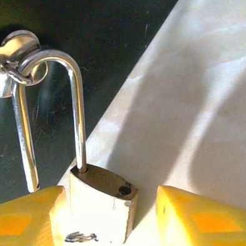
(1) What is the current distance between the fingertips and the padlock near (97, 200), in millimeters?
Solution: about 12 millimeters
